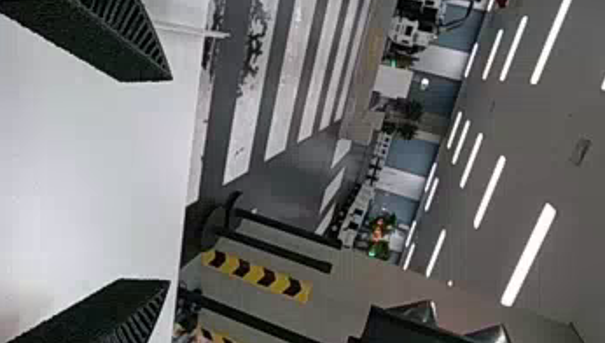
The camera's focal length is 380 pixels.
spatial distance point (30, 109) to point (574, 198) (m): 4.0
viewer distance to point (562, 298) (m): 3.0
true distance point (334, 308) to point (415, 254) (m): 9.8
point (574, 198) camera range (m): 3.4
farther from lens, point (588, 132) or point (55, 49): point (588, 132)
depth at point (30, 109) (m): 0.4
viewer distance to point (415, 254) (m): 11.6
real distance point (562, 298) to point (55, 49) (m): 3.8
